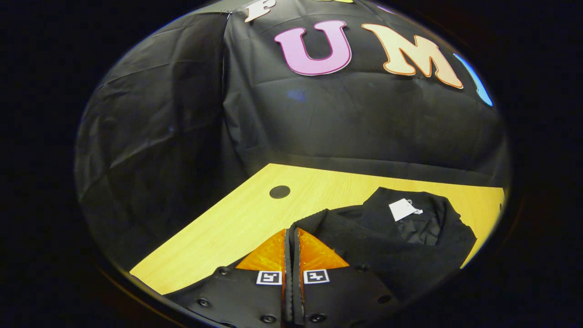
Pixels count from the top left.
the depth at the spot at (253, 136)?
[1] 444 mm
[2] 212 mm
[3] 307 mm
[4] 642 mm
4
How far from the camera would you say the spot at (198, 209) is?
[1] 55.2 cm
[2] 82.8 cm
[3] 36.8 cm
1
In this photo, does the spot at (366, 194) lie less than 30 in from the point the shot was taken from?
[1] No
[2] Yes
2
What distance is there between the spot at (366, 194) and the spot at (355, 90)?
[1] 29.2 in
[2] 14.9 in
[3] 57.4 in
2
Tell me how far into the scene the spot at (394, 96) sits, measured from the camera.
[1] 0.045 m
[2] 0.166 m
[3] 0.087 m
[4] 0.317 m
4
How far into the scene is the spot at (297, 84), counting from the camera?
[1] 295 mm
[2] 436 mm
2
